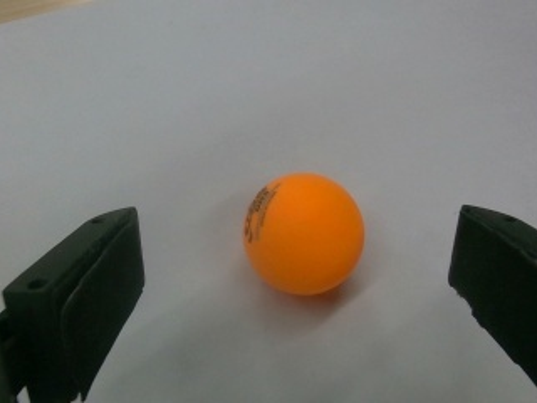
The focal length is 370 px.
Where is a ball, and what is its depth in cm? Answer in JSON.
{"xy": [304, 232], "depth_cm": 10.6}
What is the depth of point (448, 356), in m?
0.122
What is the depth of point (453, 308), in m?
0.131
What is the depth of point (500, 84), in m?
0.203
